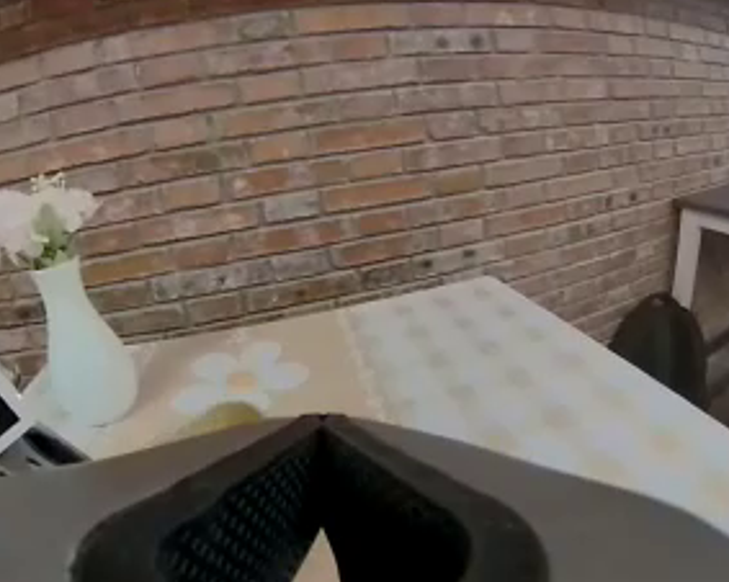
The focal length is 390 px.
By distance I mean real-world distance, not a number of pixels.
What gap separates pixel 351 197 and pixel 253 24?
38.6 centimetres

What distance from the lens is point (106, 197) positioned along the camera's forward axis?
2.059 feet

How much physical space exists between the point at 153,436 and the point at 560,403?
44.9cm

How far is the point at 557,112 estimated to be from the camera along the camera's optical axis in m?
0.827

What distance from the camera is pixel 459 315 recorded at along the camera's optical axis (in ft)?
1.979

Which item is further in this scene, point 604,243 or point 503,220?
point 604,243

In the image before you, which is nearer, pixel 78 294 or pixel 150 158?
pixel 78 294

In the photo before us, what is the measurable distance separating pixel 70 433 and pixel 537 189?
100.2 cm

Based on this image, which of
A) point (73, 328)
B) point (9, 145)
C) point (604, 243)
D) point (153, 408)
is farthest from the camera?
point (604, 243)

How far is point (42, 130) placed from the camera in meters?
0.544

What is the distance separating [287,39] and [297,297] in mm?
515

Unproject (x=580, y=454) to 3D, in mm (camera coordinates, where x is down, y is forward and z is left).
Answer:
(154, 336, -199)

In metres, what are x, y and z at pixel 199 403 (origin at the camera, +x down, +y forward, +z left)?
(0.145, 0.462, 0.202)

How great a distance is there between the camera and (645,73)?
86.6 centimetres

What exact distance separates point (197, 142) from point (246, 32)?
22.9cm

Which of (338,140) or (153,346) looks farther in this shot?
(338,140)

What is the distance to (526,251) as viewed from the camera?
93.2 cm

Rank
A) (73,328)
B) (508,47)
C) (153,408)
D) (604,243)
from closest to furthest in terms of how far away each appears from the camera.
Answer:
(73,328) → (153,408) → (508,47) → (604,243)

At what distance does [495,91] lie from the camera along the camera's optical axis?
0.767 m

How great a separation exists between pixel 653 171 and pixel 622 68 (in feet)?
1.042

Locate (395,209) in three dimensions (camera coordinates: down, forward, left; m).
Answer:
(-0.167, 0.798, -0.066)

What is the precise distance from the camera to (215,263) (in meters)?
0.734

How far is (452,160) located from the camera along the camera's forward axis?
31.31 inches
